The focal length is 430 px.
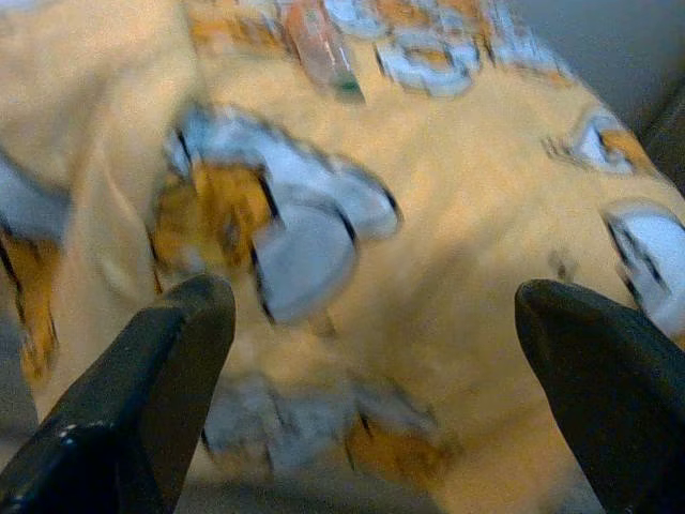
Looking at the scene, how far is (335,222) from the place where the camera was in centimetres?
36.2

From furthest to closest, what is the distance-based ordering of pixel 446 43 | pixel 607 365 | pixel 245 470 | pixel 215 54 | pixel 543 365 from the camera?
pixel 446 43, pixel 245 470, pixel 215 54, pixel 543 365, pixel 607 365

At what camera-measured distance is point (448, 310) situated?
38.5 cm

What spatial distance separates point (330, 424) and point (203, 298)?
407mm

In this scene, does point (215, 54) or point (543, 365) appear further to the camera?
point (215, 54)

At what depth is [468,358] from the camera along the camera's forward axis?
1.348ft

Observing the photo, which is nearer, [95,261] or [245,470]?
[95,261]

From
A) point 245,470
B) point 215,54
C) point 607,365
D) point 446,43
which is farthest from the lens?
point 446,43

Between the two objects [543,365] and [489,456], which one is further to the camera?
[489,456]

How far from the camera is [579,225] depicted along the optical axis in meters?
0.369

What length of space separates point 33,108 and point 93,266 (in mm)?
139

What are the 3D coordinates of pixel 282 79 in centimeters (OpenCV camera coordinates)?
(-5.5, -16.4, 40.8)

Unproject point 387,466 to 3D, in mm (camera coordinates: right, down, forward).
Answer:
(56, 250, 515)

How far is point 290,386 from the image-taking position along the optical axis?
1.332 feet

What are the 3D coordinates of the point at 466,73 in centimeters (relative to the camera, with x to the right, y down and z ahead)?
(14.7, -21.3, 51.0)

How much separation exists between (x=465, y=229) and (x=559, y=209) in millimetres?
87

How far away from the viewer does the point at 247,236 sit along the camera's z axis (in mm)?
362

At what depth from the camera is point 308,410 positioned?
1.400ft

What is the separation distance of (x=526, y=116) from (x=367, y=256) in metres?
0.244

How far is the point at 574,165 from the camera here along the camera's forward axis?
404mm

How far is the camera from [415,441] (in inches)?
19.08

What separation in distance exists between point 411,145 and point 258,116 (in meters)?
0.134

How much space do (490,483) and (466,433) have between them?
77mm
